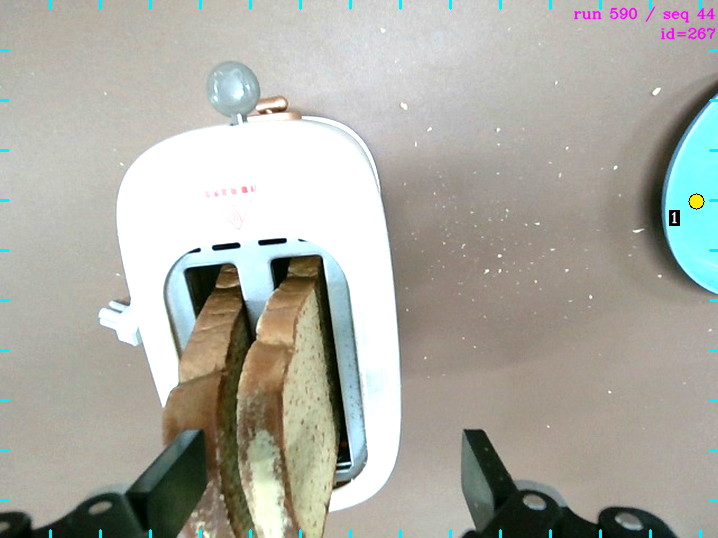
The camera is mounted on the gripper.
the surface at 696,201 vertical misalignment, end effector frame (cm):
up 10.5
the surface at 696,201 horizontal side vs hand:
right
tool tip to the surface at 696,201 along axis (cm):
20.2
